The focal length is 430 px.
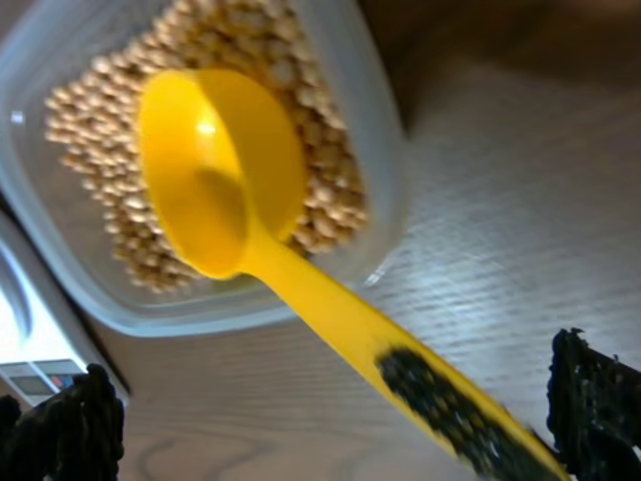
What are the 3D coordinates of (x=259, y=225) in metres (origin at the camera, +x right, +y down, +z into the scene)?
(-0.018, -0.004, 0.126)

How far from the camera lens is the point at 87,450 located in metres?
0.084

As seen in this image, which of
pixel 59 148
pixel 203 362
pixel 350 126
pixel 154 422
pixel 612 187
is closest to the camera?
pixel 350 126

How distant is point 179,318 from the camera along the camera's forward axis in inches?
6.70

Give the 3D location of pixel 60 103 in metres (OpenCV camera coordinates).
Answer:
(-0.103, -0.055, 0.170)

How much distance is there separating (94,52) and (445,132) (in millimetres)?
132

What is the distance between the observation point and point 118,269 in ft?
0.638

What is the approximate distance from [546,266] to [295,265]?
4.34 inches

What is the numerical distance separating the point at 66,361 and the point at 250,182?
30.1cm

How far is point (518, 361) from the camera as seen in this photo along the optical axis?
0.196 meters

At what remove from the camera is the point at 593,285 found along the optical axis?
6.61 inches

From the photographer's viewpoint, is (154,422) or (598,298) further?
(154,422)

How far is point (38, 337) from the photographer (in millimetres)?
336

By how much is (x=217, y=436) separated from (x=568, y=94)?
31.8 cm

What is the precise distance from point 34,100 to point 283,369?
18.8cm

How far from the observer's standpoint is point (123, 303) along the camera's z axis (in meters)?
0.187

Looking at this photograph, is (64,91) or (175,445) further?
(175,445)

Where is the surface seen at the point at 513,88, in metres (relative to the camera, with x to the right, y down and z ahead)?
(0.068, -0.053, 0.151)

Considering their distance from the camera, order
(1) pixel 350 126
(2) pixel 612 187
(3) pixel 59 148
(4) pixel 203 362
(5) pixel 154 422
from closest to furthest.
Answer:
(1) pixel 350 126 → (2) pixel 612 187 → (3) pixel 59 148 → (4) pixel 203 362 → (5) pixel 154 422

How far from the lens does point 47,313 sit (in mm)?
315

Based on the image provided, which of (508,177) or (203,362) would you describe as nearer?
(508,177)

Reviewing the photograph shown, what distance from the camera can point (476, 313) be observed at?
0.194 metres

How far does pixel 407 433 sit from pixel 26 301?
0.929 ft
